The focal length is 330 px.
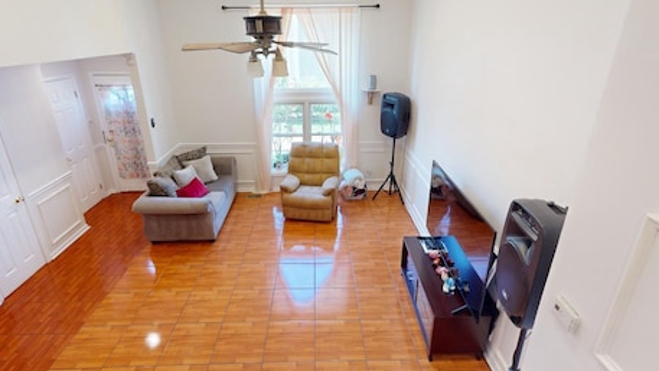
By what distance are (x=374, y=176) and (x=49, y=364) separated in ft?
14.2

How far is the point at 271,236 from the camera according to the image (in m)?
4.31

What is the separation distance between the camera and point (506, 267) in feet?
5.69

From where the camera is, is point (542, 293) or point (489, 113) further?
point (489, 113)

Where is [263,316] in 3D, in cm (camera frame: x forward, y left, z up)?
(309, 60, -117)

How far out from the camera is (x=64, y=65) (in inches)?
172

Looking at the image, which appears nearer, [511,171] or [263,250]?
[511,171]

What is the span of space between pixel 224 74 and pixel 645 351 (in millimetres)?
4961

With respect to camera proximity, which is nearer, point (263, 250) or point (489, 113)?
point (489, 113)

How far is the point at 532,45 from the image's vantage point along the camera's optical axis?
6.57 feet

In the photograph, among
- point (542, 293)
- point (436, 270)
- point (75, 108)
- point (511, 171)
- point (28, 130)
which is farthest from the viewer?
point (75, 108)

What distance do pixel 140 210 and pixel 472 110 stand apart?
3668 millimetres

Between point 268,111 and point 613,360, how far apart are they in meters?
4.61

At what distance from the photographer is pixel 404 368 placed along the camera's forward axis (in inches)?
104

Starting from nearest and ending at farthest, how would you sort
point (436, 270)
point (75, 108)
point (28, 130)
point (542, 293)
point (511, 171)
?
point (542, 293) < point (511, 171) < point (436, 270) < point (28, 130) < point (75, 108)

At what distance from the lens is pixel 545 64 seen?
6.19ft

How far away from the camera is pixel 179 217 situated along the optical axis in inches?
158

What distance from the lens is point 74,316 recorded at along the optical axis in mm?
3138

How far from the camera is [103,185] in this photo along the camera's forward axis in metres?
5.29

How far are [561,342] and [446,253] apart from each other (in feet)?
5.93

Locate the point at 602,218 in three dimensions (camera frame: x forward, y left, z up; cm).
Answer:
(113, -91, -11)

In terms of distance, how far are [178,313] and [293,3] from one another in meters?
3.96

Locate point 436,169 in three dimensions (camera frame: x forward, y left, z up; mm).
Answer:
(3275, -1042, 166)
